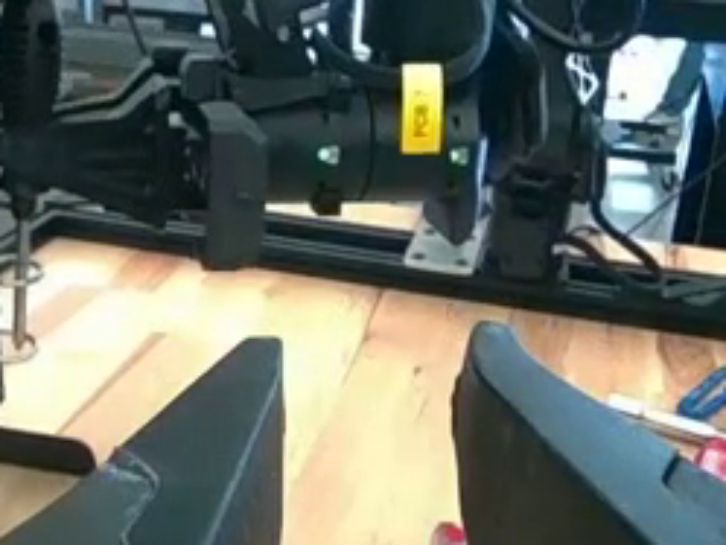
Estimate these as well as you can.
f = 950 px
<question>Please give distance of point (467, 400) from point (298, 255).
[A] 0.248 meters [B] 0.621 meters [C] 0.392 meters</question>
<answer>B</answer>
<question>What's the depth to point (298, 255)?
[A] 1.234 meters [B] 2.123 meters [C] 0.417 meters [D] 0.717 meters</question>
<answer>D</answer>
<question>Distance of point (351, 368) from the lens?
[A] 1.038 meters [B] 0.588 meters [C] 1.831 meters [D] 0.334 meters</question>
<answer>B</answer>
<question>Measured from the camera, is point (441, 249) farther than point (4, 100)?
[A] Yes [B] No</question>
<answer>A</answer>
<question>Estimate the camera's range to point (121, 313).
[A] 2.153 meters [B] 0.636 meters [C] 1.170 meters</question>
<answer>B</answer>
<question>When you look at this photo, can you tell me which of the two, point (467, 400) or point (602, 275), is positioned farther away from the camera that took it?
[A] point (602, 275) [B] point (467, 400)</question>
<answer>A</answer>
